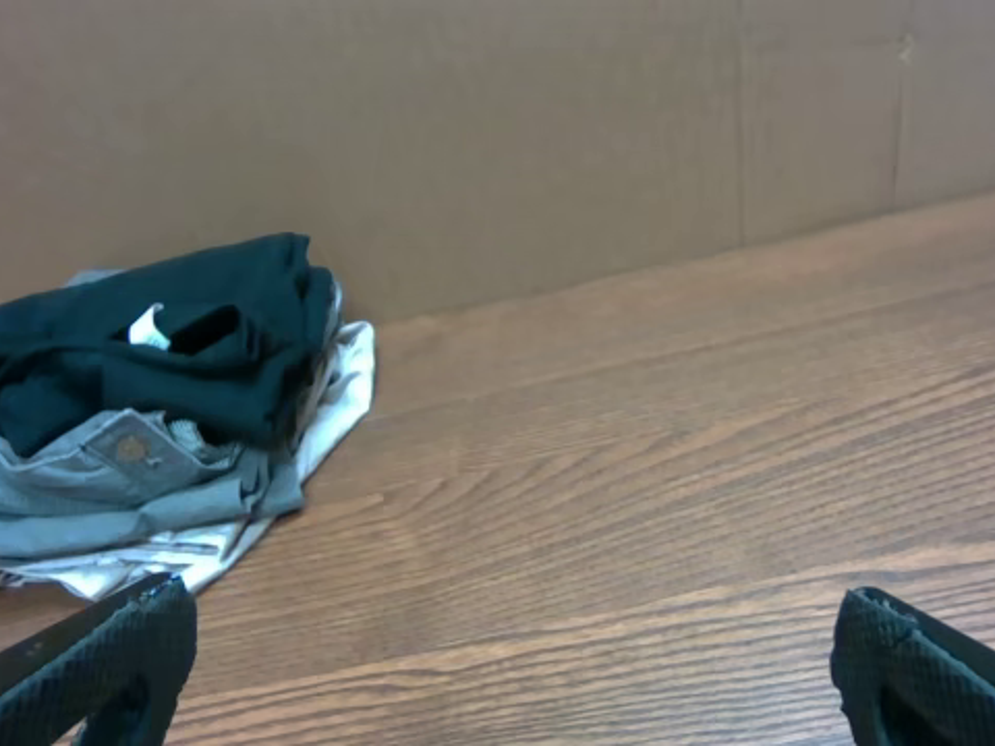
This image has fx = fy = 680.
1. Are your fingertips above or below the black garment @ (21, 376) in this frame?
below
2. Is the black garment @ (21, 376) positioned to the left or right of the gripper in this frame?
left
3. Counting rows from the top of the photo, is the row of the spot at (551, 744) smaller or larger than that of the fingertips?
larger
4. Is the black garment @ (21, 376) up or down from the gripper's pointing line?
down
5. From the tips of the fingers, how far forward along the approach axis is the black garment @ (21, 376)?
27.0 cm
